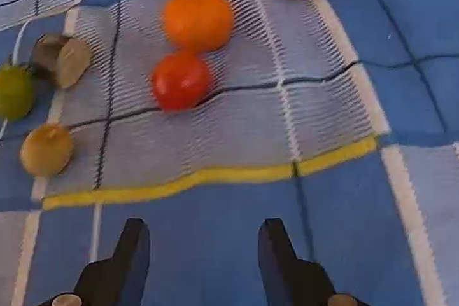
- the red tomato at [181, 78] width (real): 2.9 cm.
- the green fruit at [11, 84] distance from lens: 20.9 cm.
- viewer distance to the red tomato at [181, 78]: 18.6 cm.
